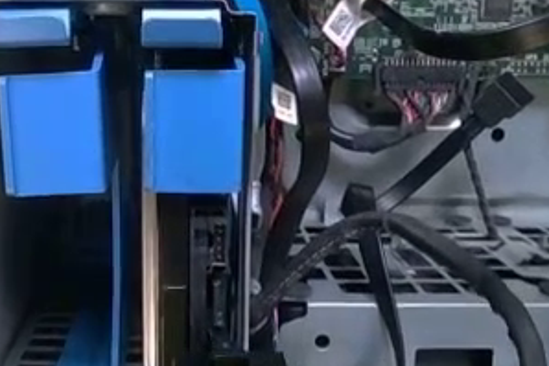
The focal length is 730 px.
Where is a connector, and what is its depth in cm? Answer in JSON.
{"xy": [505, 94], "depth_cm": 25.9}
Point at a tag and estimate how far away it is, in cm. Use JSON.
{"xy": [284, 102], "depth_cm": 19.3}
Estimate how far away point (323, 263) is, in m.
0.243
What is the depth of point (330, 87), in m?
0.292
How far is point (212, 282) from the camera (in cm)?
16.4
